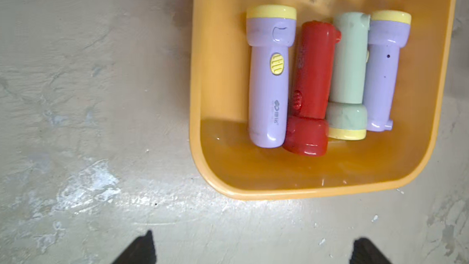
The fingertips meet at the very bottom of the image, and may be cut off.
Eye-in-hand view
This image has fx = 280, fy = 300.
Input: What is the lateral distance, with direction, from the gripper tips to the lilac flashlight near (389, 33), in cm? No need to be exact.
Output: 14 cm to the right to line up with the lilac flashlight near (389, 33).
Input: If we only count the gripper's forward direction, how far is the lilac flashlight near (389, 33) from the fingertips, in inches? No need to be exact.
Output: The lilac flashlight near (389, 33) is 9 in ahead.
